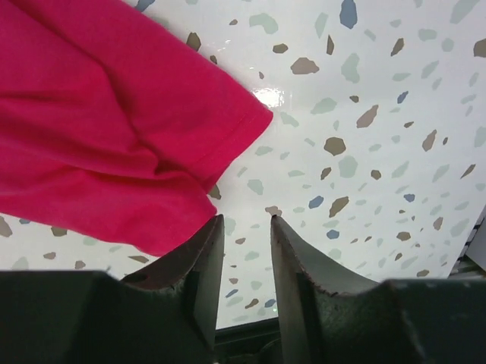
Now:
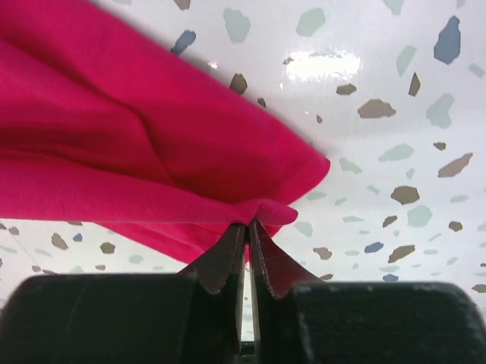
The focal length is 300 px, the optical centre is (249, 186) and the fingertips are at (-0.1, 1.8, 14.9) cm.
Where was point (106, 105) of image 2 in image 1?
[73, 55]
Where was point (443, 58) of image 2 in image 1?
[347, 23]
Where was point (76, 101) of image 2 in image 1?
[44, 48]
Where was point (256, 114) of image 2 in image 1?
[210, 66]
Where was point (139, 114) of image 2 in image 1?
[104, 66]
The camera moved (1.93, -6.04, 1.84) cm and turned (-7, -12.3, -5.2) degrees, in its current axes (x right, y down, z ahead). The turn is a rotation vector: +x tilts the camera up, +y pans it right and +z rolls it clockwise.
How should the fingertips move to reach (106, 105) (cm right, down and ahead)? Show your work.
In image 1: (73, 55)
Lens distortion: small
Corrected for the turn = (73, 55) rotated by (7, 12.3, 5.2) degrees = (156, 11)
Parallax in y = 11 - 105 = -94 px
Pixels from centre = 11 - 186 = -175 px
Depth = (focal length * move down - pixels from centre * move ahead) / parallax = (300 * (-6.04) - (-175) * 1.84) / (-94) = (-1812 - (-322)) / (-94) = -1490 / (-94) = 15.9 cm
Right of the camera = (x - centre x) * depth / focal length = (106 - 249) * 15.9 / 300 = -7.6 cm
Down from the camera = (y - centre y) * depth / focal length = (105 - 186) * 15.9 / 300 = -4.3 cm
Offset = (right, down, depth) - fingertips = (-7.6, -4.3, 15.9) - (-0.1, 1.8, 14.9) = (-7.5, -6.1, 1.0) cm
Is that point where the fingertips would close? no
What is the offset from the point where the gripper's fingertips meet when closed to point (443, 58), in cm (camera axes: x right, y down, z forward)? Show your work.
In image 1: (347, 23)
Lens distortion: small
Corrected for the turn = (347, 23) rotated by (7, 12.3, 5.2) degrees = (457, -36)
Parallax in y = -36 - 58 = -94 px
Pixels from centre = -36 - 186 = -222 px
Depth = (focal length * move down - pixels from centre * move ahead) / parallax = (300 * (-6.04) - (-222) * 1.84) / (-94) = (-1812 - (-408.48)) / (-94) = -1403.52 / (-94) = 14.9 cm
Right of the camera ≈ 9.8 cm
Down from the camera ≈ -6.5 cm
Offset = (right, down, depth) - fingertips = (9.8, -6.5, 14.9) - (-0.1, 1.8, 14.9) = (9.9, -8.3, 0.0) cm
Is that point where the fingertips would close? no
